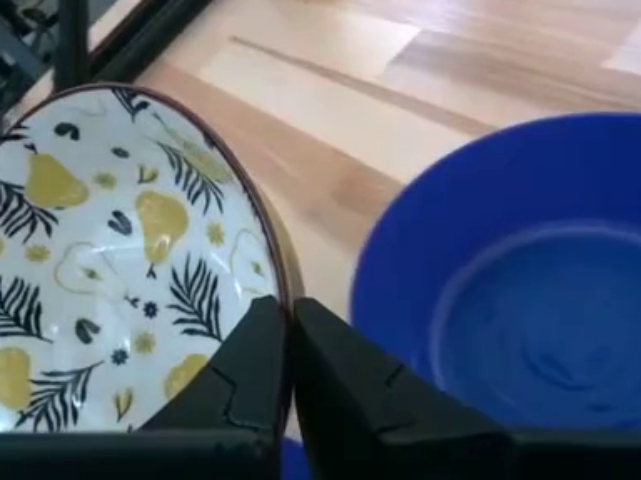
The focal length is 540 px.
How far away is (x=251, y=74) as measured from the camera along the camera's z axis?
0.373 meters

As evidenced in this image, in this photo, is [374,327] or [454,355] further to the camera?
[454,355]

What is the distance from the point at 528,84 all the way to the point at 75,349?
0.737ft

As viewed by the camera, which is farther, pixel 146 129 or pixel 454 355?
pixel 454 355

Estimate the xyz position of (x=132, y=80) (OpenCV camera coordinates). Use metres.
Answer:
(-0.165, -0.140, 0.453)

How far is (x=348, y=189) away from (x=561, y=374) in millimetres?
127

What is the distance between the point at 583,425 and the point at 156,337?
0.448ft

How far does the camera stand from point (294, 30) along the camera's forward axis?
0.378 metres

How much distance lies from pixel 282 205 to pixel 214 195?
0.476 ft

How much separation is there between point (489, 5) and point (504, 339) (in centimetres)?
18.8

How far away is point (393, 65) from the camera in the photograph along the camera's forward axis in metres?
0.311

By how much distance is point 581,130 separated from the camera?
18.4 centimetres

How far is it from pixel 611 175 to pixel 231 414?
170 millimetres

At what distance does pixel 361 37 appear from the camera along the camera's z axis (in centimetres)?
33.7

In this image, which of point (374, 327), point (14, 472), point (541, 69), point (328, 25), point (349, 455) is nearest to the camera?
point (14, 472)

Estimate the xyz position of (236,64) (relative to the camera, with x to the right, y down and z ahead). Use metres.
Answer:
(-0.062, -0.129, 0.389)

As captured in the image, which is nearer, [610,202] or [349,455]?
[349,455]

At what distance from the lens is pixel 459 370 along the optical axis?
205 mm

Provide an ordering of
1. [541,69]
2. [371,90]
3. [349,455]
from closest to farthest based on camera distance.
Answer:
[349,455]
[541,69]
[371,90]

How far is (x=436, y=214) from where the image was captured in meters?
0.204

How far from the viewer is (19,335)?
0.160 meters

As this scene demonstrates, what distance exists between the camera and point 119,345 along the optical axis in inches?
6.31

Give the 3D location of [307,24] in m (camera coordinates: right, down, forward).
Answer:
(-0.010, -0.150, 0.374)
